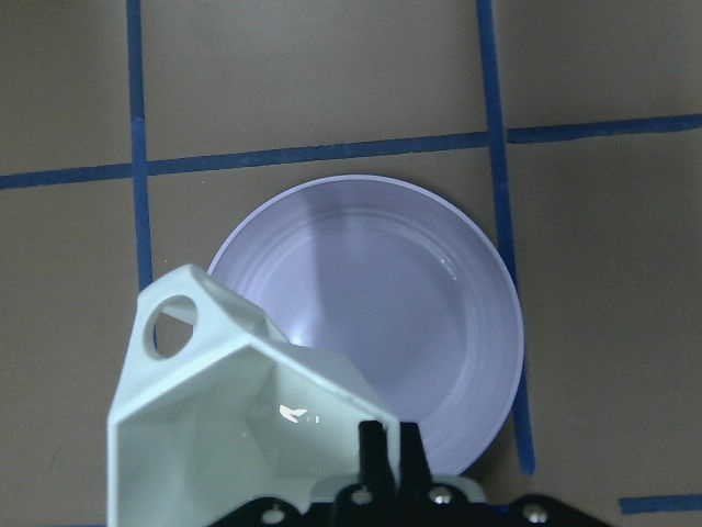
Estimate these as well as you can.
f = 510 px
What distance separates the point at <90, 323> from the camera?
Answer: 34.1 centimeters
How far away does the point at <8, 390> sit from the point where this was shot?
Answer: 34.3 centimeters
Please give distance of the point at <58, 198> from the point at <8, 390>.
Answer: 13.5 centimeters
Along the viewing direction, how far away is the point at <280, 145>?
Answer: 33.7 centimeters
Estimate how far the point at <90, 323> lies from the point at <561, 135> in the physical scene.
Answer: 33.3 centimeters
